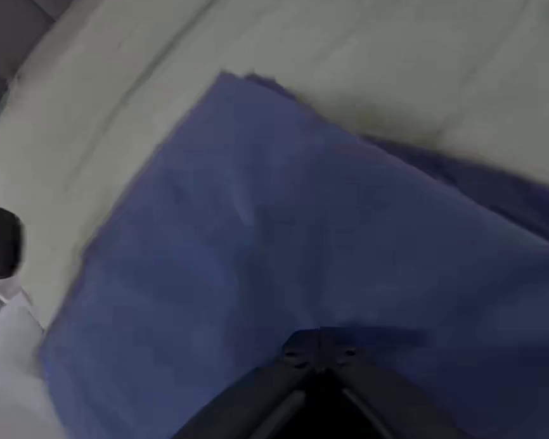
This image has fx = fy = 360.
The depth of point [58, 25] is 0.517 metres.
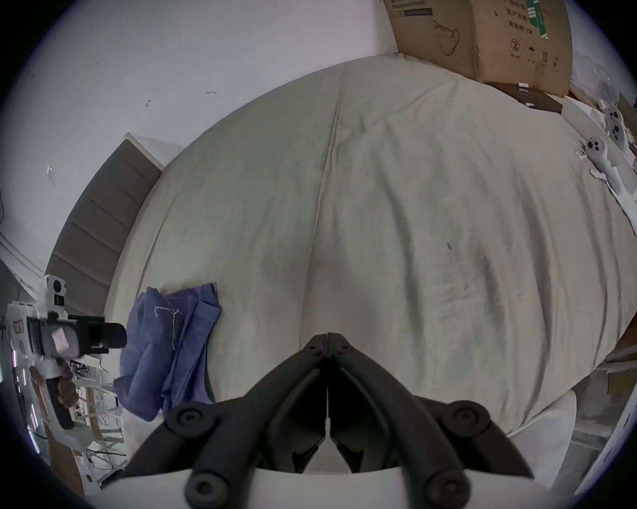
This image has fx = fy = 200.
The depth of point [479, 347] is 0.107 metres.
